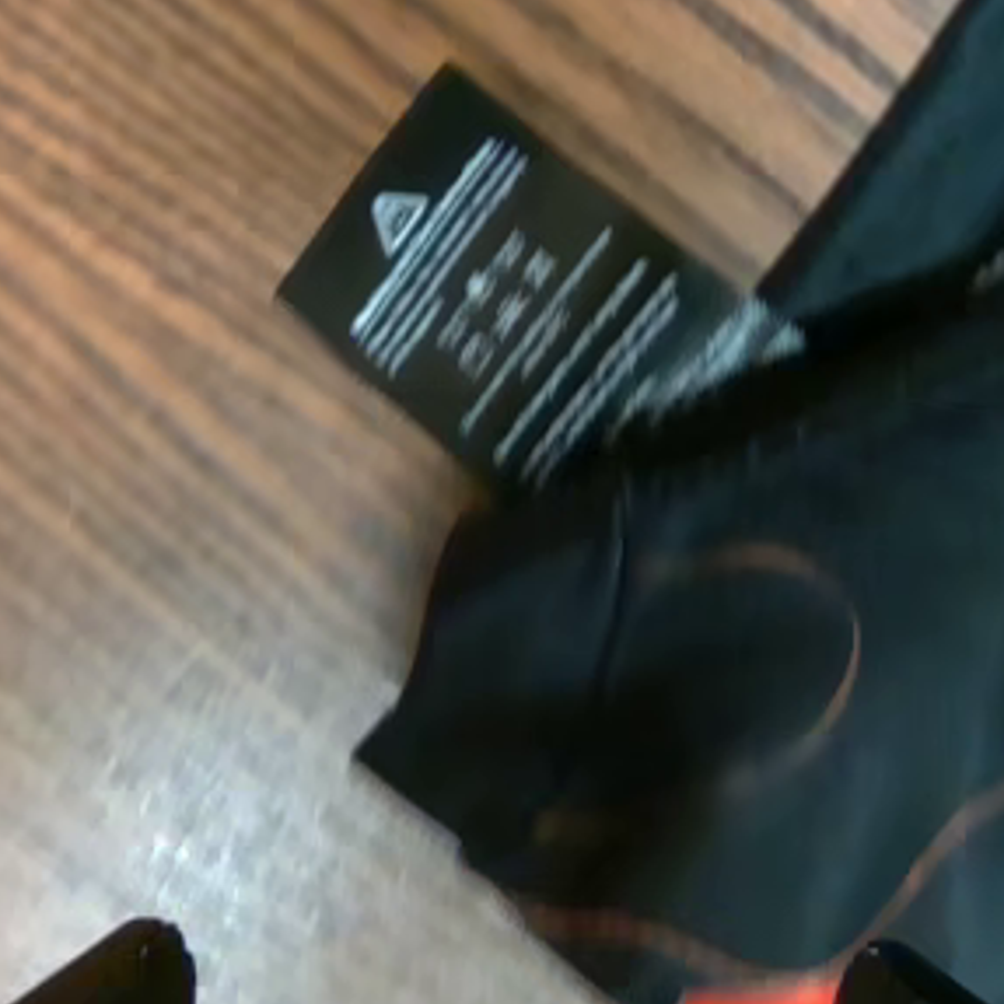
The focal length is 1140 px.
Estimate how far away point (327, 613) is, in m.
0.127
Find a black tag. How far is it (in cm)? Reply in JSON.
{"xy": [498, 295], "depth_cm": 11.7}
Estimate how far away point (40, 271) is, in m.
0.120
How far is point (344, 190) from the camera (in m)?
0.116
